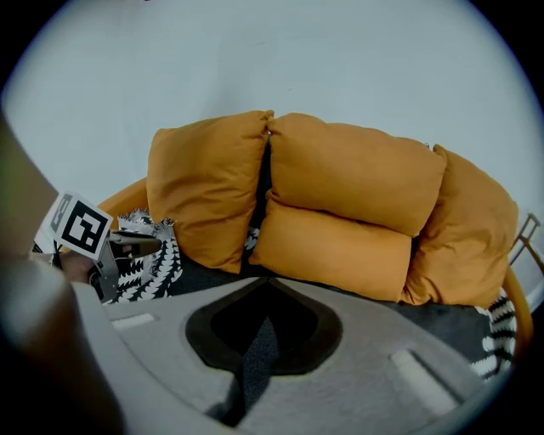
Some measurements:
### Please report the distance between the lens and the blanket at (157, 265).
273 mm

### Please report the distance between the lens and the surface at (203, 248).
269 mm

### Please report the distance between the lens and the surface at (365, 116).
229 mm

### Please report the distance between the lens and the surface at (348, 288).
212 mm

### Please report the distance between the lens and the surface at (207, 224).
264 mm

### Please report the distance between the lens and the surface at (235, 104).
329 mm

